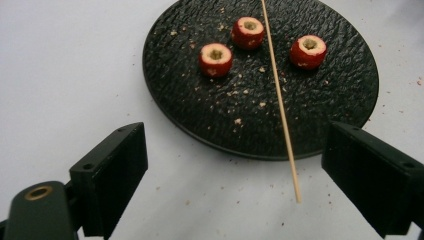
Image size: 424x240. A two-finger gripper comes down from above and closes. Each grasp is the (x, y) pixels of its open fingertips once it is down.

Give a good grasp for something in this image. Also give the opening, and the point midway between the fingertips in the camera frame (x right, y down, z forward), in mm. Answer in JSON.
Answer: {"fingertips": [[278, 47], [329, 71]], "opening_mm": 52, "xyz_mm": [87, -57, 203]}

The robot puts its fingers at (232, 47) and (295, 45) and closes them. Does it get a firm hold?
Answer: No

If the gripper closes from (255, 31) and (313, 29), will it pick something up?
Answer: No

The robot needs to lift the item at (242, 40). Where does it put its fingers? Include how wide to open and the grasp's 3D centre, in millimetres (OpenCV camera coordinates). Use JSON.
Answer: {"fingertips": [[220, 33], [271, 44]], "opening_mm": 52, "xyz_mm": [34, -79, 213]}

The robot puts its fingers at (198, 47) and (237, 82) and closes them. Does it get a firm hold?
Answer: Yes

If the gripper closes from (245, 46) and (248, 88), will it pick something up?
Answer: No

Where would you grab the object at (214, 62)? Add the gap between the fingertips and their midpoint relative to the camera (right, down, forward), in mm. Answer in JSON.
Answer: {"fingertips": [[187, 62], [242, 67]], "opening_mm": 50, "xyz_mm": [4, -49, 195]}

